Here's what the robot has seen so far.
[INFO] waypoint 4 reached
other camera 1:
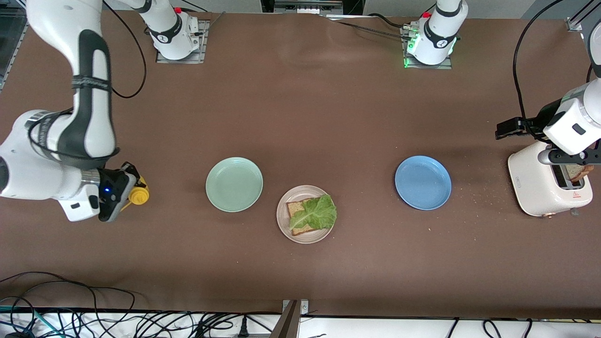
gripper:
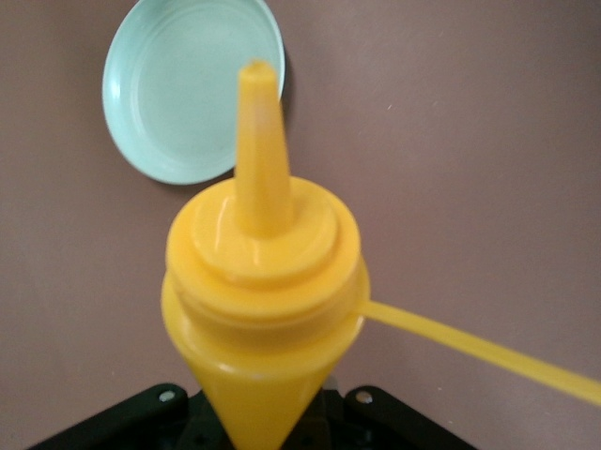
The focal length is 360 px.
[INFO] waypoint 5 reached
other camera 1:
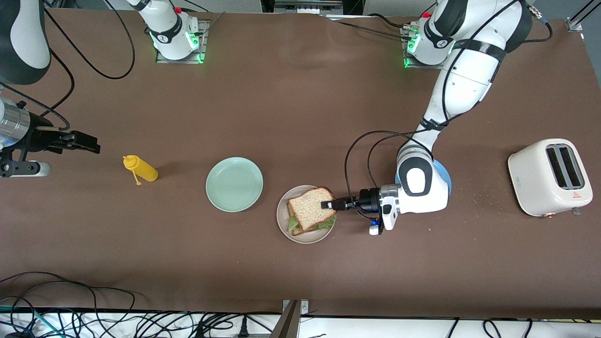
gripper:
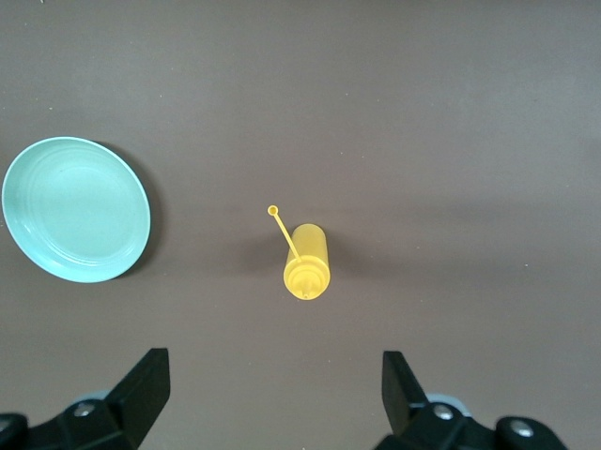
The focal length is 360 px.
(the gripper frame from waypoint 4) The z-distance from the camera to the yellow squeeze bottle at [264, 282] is 12.1 cm.
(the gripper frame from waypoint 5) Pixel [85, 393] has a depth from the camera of 57.8 cm.
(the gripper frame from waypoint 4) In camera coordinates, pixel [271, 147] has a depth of 33.0 cm.
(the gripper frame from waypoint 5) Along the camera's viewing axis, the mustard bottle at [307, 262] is 36.1 cm out.
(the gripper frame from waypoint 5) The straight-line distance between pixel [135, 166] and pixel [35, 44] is 18.9 cm.
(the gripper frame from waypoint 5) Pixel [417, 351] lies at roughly 53.9 cm from the camera.
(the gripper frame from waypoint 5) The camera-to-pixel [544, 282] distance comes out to 50.7 cm.
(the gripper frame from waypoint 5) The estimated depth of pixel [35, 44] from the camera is 45.4 cm.
